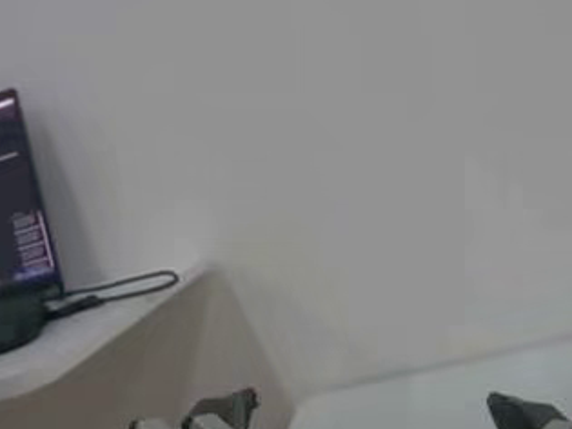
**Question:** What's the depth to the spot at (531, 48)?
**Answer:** approx. 0.633 metres

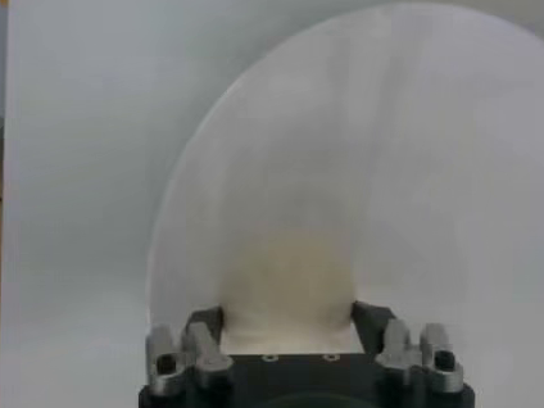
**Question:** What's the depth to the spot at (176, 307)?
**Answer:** approx. 0.219 metres

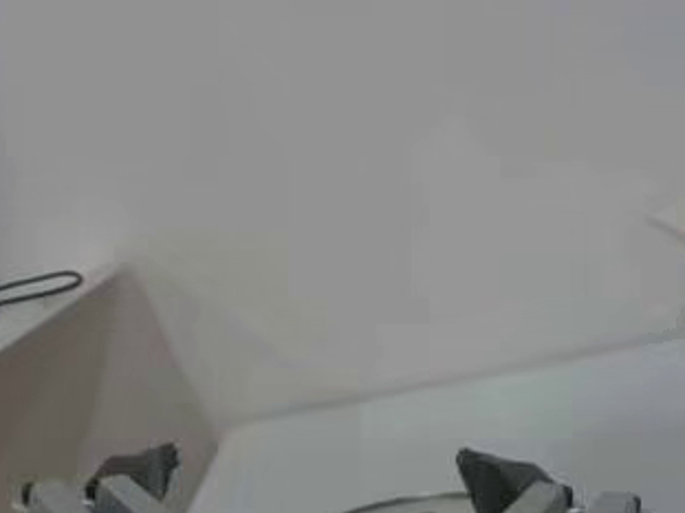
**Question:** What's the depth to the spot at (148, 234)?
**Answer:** approx. 0.737 metres

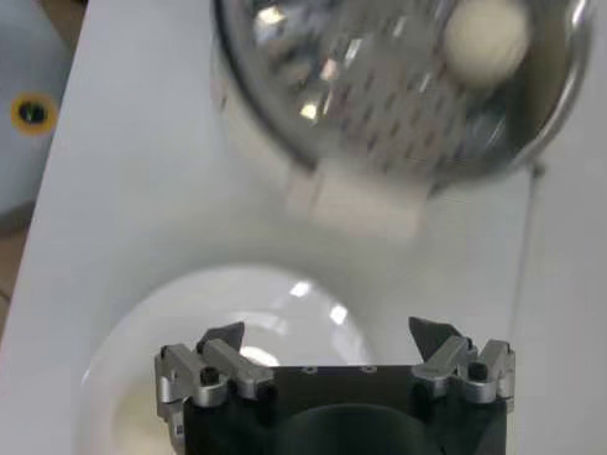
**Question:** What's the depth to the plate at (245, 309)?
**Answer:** approx. 0.435 metres

